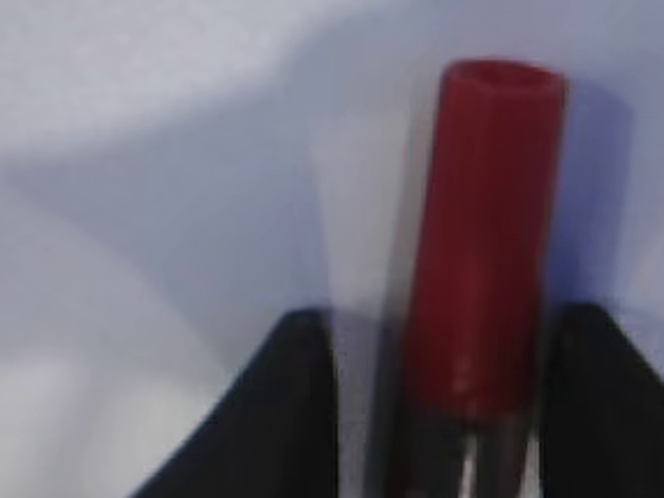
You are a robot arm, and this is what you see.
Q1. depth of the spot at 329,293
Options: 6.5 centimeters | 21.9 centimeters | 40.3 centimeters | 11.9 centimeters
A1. 11.9 centimeters

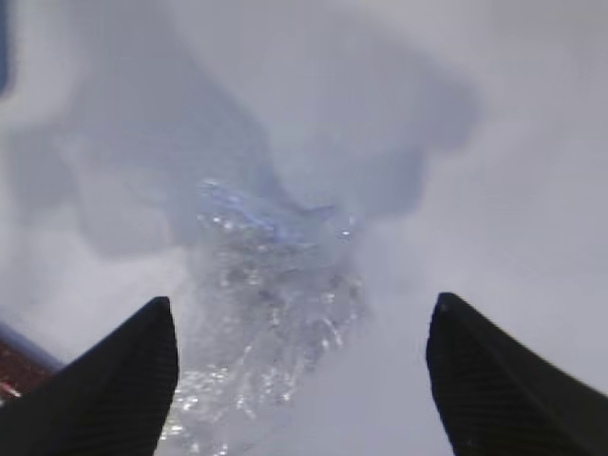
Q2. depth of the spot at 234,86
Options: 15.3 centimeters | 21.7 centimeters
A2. 15.3 centimeters

